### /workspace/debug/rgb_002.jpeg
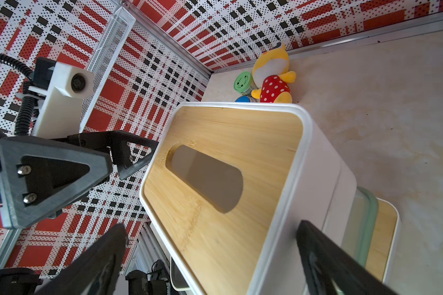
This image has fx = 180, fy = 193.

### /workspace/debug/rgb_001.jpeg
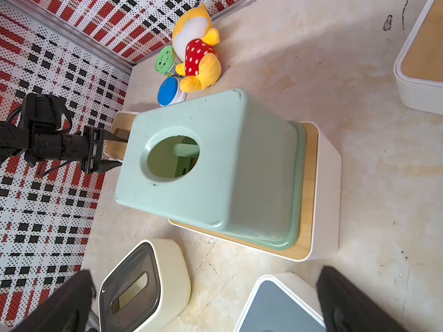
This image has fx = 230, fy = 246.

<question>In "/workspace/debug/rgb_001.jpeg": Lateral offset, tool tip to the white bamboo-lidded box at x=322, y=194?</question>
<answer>For the white bamboo-lidded box at x=322, y=194: 12 cm to the right.</answer>
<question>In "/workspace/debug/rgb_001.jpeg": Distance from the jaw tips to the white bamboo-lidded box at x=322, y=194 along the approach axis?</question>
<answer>I'd say 13 cm.</answer>
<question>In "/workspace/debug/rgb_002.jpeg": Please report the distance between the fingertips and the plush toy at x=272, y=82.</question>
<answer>It measures 44 cm.</answer>
